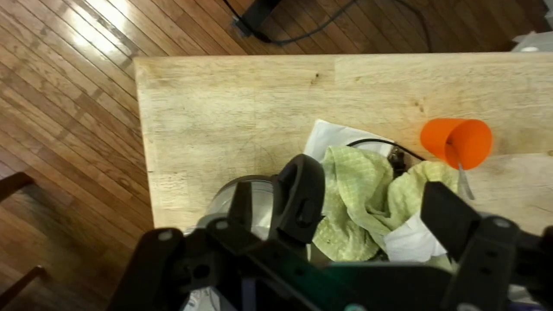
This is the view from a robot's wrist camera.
Checking: how far is pixel [11, 191] from my camera right now, in m? A rough figure will do.
Around 1.21 m
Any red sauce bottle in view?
No
Please tell me the depth of the crumpled yellow-green cloth as seen from the camera. Answer in m. A rough figure will do.
Around 0.47 m
